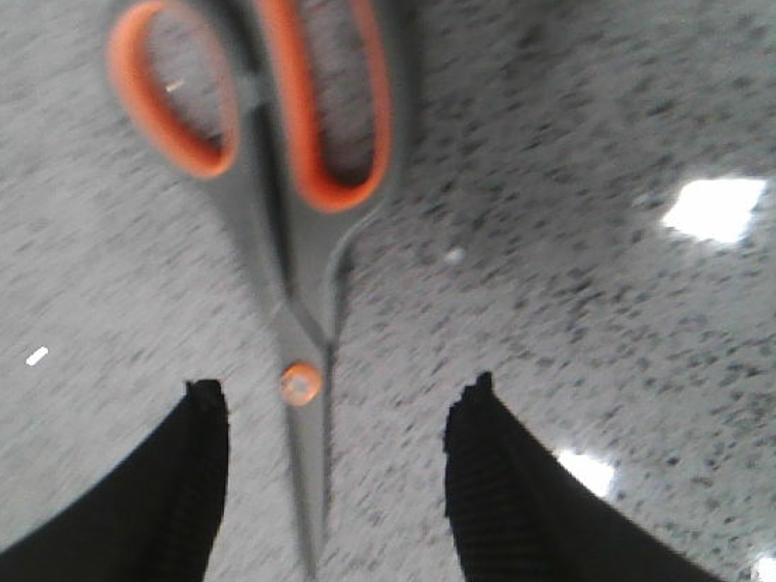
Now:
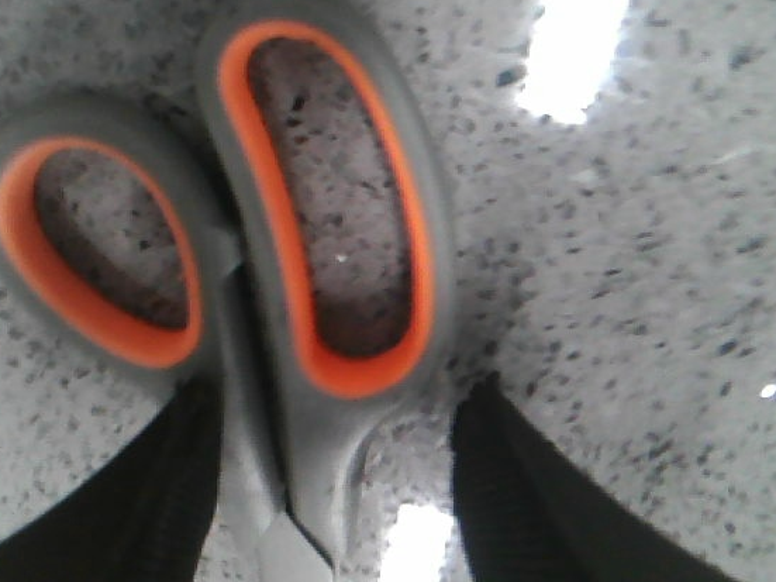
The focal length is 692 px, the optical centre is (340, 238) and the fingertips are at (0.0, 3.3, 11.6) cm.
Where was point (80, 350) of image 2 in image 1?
[167, 169]
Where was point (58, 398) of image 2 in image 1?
[153, 203]
